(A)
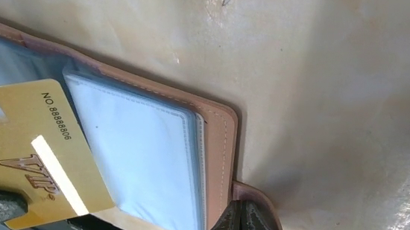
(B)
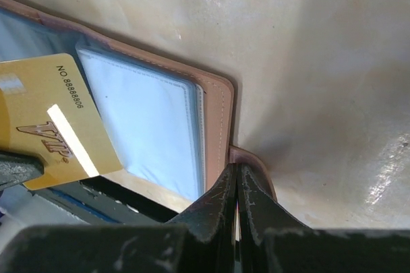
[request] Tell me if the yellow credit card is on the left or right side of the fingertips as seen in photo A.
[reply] left
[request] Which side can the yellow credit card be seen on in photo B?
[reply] left
